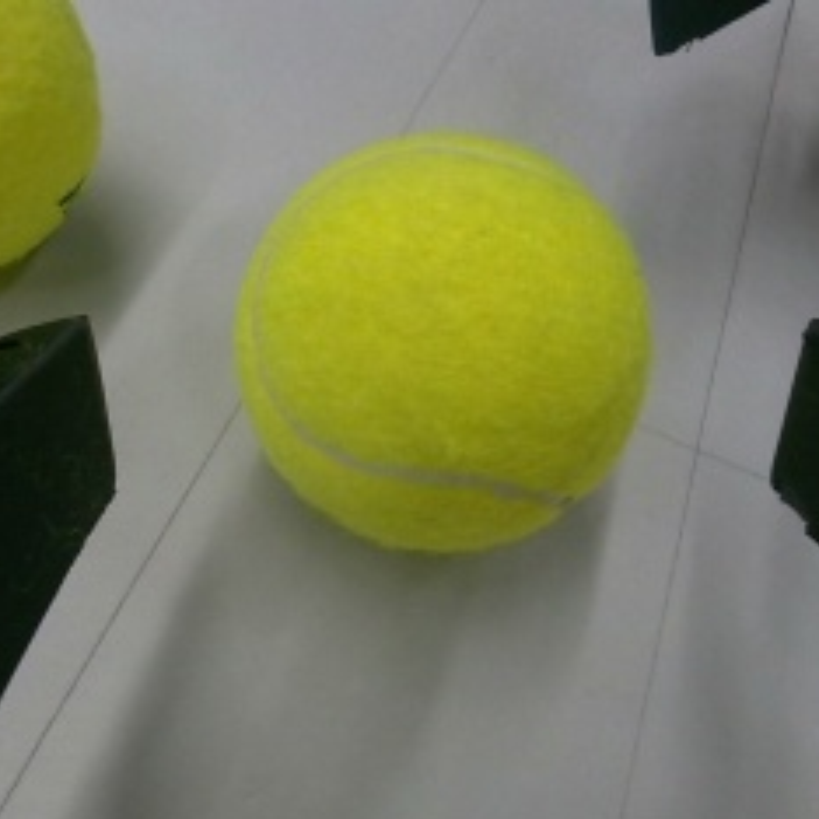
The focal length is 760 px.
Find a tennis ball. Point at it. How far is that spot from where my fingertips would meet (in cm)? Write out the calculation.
Where the fingertips would meet: at (428, 387), depth ≈ 10.8 cm
Tennis ball: at (442, 344), depth ≈ 9.5 cm
Forward = object depth - fingertip depth = 9.5 - 10.8 = -1.3 cm
Right of the fingertips ≈ 0.1 cm
Down from the fingertips ≈ -0.5 cm
Straight-line distance = √(forward² + right² + down²) = √((-1.3)² + 0.1² + (-0.5)²) = 1.4 cm
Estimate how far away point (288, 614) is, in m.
0.134
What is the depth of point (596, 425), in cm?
10.4
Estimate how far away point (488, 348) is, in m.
0.096
